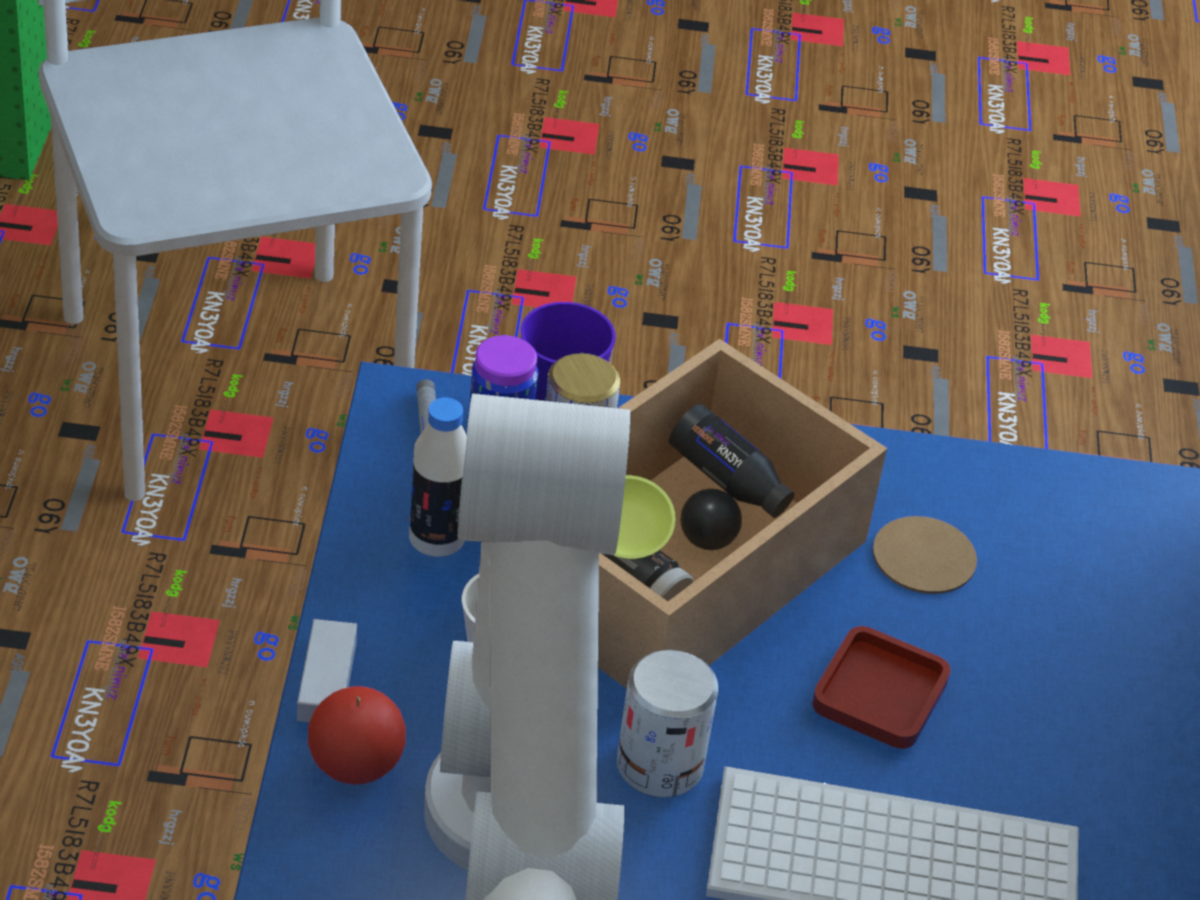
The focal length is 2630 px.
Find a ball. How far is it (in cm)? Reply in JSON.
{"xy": [711, 519], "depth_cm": 238.0}
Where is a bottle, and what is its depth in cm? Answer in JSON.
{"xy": [730, 460], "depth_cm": 238.5}
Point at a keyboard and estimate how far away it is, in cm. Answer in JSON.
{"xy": [878, 847], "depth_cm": 216.8}
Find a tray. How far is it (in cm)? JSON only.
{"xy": [881, 687], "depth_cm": 231.5}
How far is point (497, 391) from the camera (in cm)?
236.2
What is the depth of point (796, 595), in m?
2.389
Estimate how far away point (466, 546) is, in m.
2.398
